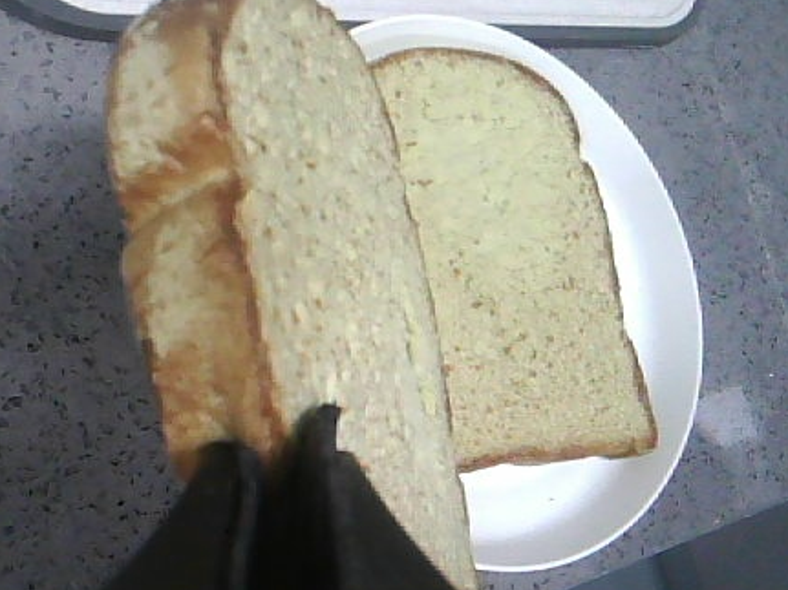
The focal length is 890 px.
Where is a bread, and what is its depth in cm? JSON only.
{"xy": [545, 379], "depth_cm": 28.6}
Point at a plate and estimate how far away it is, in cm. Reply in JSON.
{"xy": [545, 516], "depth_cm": 29.0}
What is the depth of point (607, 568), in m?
0.308
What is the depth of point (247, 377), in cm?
11.9
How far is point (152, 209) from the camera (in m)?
0.129
